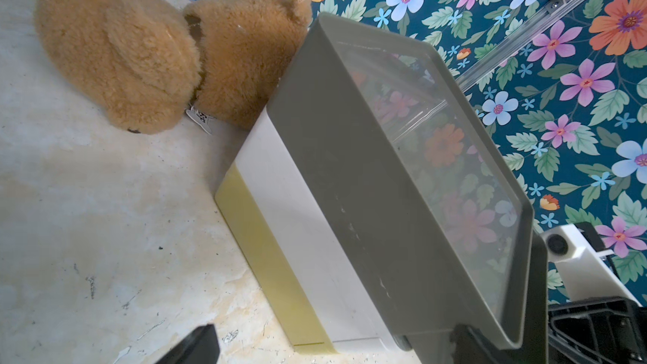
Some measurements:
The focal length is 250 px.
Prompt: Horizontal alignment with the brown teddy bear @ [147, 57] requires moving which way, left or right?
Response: left

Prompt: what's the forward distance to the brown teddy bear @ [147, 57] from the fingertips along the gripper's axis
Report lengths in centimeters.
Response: 15.3

